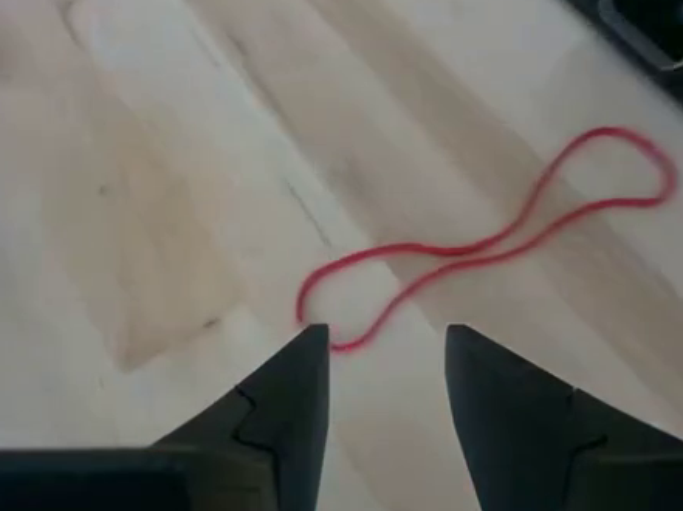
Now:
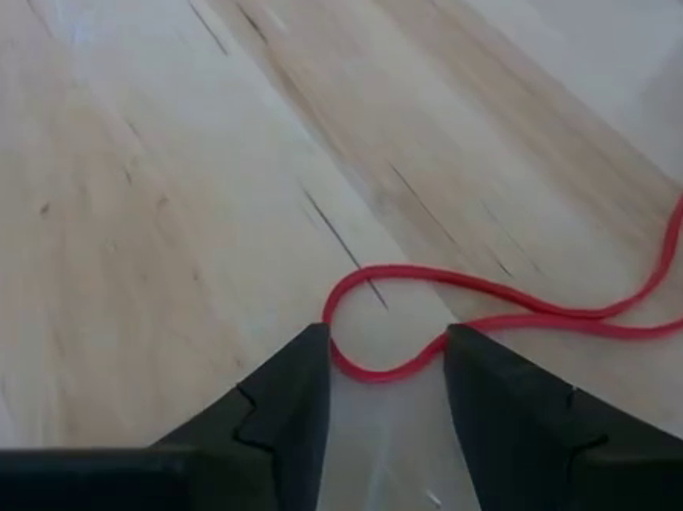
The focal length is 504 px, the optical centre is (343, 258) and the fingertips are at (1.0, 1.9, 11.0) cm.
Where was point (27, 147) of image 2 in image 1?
[85, 145]
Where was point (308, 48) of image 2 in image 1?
[281, 66]
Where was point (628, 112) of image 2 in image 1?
[519, 106]
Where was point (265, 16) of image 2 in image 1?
[247, 38]
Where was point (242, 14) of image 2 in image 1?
[228, 36]
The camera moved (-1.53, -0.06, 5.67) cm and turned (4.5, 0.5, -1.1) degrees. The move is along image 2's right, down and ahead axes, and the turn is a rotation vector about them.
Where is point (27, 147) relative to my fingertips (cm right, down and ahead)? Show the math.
Match in image 1: (85, 145)
Lens distortion: small
With the camera's turn undone = (85, 145) rotated by (-4.5, -0.5, 1.1) degrees = (85, 181)
Parallax in x = 85 - 27 = 58 px
Pixels from centre = 85 - 343 = -258 px
Depth = (focal length · move right - pixels from centre · move ahead) / parallax = (504 · (-1.53) - (-258) · 5.67) / 58 = (-771.12 - (-1462.86)) / 58 = 691.74 / 58 = 11.9 cm
Right of the camera ≈ -7.6 cm
Down from the camera ≈ -2.7 cm
Offset = (right, down, depth) - fingertips = (-7.6, -2.7, 11.9) - (1.0, 1.9, 11.0) = (-8.6, -4.6, 0.9) cm
Between the fingers? no
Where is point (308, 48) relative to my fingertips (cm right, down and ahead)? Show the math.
Match in image 1: (281, 66)
Lens distortion: small
With the camera's turn undone = (281, 66) rotated by (-4.5, -0.5, 1.1) degrees = (281, 109)
Parallax in y = 109 - 48 = 61 px
Pixels from centre = 109 - 258 = -149 px
Depth = (focal length · move down - pixels from centre · move ahead) / parallax = (504 · (-0.06) - (-149) · 5.67) / 61 = (-30.24 - (-844.83)) / 61 = 814.59 / 61 = 13.4 cm
Right of the camera = (x - centre x) · depth / focal length = (308 - 343) · 13.4 / 504 = -0.9 cm
Down from the camera = (y - centre y) · depth / focal length = (48 - 258) · 13.4 / 504 = -5.6 cm
Offset = (right, down, depth) - fingertips = (-0.9, -5.6, 13.4) - (1.0, 1.9, 11.0) = (-1.9, -7.5, 2.4) cm
Between the fingers? no
